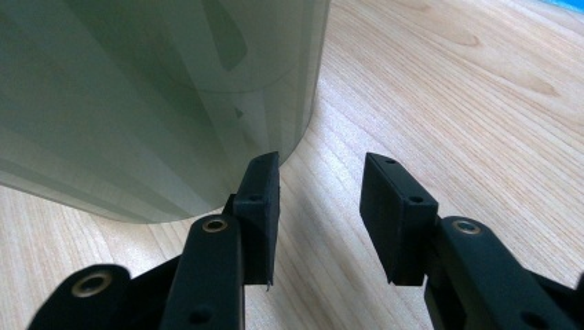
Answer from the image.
What's the depth to the spot at column 350, row 314? Answer in mm. Number only.
119
Which one is farther, camera-wise: the spot at column 456, row 226 or the spot at column 58, row 176?
spot at column 58, row 176
Find the distance between the spot at column 546, row 270 and the camera. Answer in mm. Number only.
122
Which lies at a shorter distance from the camera: the spot at column 508, row 32 or the spot at column 145, row 66?
spot at column 145, row 66
What's the depth to the spot at column 148, row 156? Answer in mm. Number only.
94
In three-dimensional space, how far apart are the spot at column 58, row 176 and the spot at column 145, row 66? Answer in mm. Number only.
47
